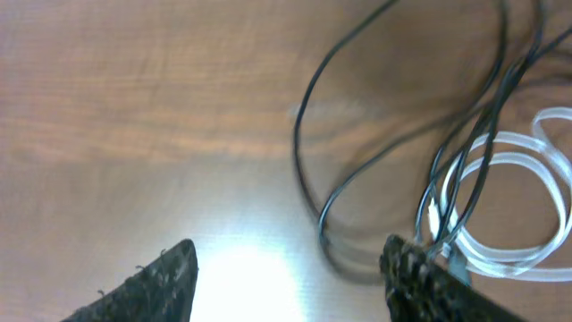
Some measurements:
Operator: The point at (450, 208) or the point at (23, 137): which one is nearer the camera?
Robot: The point at (450, 208).
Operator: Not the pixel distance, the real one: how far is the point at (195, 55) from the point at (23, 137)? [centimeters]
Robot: Roughly 21.5cm.
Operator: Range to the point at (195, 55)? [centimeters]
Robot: Roughly 28.8cm.
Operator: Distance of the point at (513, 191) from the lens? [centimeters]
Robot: Roughly 24.3cm.
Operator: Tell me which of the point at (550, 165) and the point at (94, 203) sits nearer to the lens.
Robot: The point at (550, 165).
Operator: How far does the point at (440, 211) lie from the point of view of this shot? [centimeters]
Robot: Roughly 25.0cm.
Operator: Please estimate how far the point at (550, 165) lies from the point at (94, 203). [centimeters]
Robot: Roughly 42.7cm.
